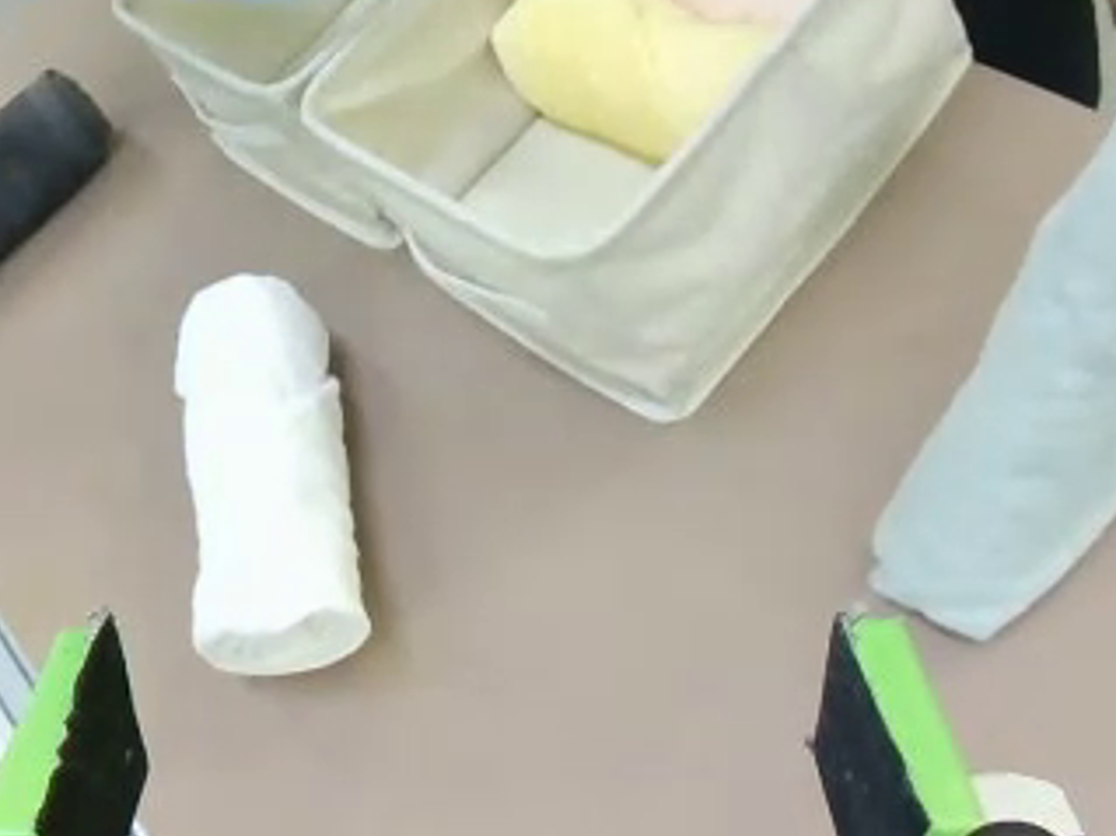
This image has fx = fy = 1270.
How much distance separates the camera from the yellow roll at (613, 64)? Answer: approx. 26.4 in
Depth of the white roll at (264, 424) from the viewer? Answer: approx. 24.7 in
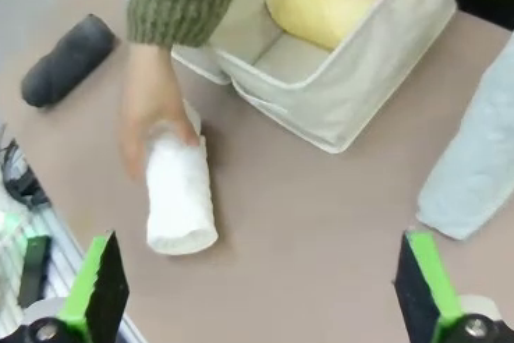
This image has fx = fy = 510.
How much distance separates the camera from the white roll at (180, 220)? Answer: approx. 22.4 in
